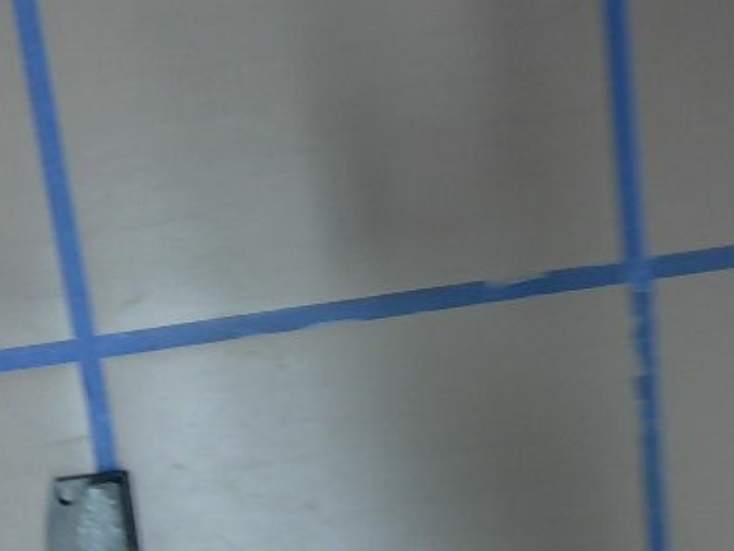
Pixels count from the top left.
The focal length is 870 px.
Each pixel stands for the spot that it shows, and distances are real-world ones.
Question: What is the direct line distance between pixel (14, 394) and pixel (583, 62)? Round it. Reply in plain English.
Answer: That's roughly 28 cm.

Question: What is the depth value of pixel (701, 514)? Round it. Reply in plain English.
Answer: That's 40 cm.

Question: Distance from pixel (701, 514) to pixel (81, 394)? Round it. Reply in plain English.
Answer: Somewhere around 28 cm.

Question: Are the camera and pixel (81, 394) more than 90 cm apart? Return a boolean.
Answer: false

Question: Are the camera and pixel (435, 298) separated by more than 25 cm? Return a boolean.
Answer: true

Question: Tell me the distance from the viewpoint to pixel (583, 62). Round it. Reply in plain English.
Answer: The camera is 37 cm from pixel (583, 62).

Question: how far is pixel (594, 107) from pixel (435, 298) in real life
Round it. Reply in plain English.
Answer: They're about 11 cm apart.

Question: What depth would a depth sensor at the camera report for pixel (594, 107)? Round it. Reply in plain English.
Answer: Looks like 37 cm.

